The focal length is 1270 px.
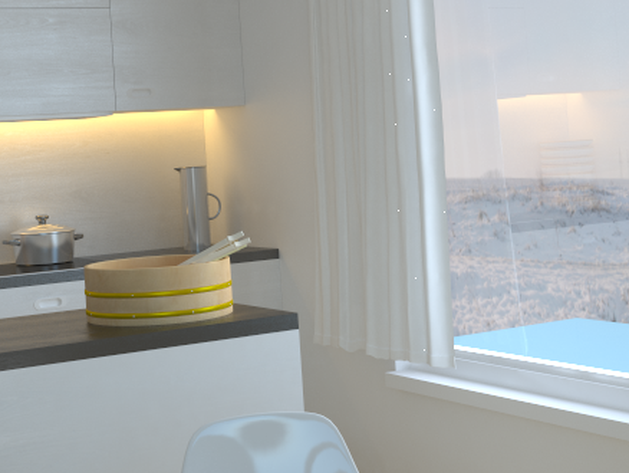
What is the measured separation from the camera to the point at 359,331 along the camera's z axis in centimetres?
464

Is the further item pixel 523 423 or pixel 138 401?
pixel 523 423

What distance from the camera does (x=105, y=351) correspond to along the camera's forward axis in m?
2.90

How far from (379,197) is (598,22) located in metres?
1.03

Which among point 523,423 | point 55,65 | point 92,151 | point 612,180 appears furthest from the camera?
point 92,151

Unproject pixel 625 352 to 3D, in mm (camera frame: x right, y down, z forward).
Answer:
(895, 329, 3824)

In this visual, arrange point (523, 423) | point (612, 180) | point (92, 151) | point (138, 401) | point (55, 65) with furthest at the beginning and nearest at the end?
point (92, 151)
point (55, 65)
point (523, 423)
point (612, 180)
point (138, 401)

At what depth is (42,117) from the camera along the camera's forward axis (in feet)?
16.1

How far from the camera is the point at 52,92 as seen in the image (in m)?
4.90

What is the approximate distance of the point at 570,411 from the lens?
151 inches

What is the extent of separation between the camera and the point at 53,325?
3.18 m

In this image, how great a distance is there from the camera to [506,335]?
426 cm

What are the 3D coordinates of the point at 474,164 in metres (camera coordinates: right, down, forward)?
(0.53, -0.24, 4.30)

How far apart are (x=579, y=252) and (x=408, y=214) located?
624 mm

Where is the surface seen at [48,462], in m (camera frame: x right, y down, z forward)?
(-0.59, 0.50, 2.84)

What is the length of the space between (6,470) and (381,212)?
1968mm

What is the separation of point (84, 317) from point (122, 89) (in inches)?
75.7

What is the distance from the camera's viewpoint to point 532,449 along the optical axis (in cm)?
407

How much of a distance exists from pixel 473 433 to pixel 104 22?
7.01 ft

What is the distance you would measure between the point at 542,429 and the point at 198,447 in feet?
6.66

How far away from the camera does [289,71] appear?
16.6ft

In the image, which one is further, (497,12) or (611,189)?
(497,12)

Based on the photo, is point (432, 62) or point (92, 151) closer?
point (432, 62)
